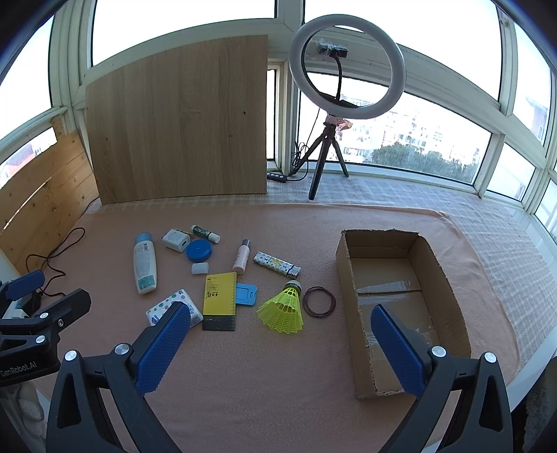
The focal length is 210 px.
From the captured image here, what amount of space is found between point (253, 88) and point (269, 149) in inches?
9.53

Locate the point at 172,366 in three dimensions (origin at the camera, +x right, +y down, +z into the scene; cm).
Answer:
(-14.9, 17.2, 23.6)

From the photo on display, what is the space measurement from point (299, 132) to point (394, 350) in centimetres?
60.9

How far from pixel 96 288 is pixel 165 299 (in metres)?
0.179

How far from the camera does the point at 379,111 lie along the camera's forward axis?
0.354m

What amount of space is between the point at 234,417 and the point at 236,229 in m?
0.347

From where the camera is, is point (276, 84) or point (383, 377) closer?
point (383, 377)

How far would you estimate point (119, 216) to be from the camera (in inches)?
18.71

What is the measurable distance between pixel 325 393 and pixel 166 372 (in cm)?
21.5

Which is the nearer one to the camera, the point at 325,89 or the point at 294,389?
the point at 294,389

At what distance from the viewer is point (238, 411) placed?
0.660ft

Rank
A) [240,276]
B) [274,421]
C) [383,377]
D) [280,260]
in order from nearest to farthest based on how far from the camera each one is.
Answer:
[274,421] < [383,377] < [240,276] < [280,260]

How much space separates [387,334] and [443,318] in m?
0.285

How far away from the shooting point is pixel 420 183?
648 mm

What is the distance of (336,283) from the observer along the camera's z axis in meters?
0.346

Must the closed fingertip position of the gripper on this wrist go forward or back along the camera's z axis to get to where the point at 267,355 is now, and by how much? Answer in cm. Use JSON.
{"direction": "forward", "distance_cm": 13.0}

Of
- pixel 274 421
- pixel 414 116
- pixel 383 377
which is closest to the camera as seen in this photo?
pixel 274 421

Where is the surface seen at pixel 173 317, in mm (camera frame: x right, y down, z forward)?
(-49, 35, 86)

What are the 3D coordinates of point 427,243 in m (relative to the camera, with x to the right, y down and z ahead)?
(0.269, 0.002, 0.325)

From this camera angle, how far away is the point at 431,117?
20.24 inches

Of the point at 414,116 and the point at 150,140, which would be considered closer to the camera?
the point at 150,140

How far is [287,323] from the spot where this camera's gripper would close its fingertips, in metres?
0.162

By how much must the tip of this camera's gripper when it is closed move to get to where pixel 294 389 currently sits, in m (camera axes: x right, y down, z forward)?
(0.018, 0.149, 0.096)

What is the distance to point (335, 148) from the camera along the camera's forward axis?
1.734 feet

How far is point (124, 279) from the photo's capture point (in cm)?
33.4

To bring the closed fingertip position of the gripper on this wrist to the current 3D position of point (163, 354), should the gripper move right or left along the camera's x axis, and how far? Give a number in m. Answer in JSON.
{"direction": "left", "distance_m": 0.050}

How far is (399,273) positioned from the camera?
1.156 ft
